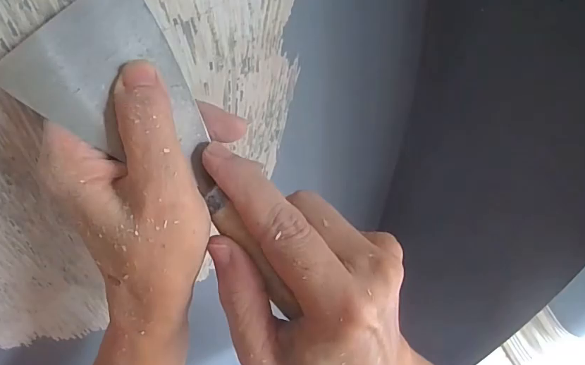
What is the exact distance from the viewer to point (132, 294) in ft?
0.540

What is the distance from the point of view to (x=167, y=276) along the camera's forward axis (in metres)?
0.159

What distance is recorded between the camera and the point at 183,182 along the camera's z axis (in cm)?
14.9

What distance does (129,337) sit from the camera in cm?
18.1

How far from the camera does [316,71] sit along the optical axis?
0.917 feet

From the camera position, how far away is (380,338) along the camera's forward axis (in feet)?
0.555

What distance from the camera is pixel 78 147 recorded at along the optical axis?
0.144 m

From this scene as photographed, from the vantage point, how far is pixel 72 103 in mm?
148
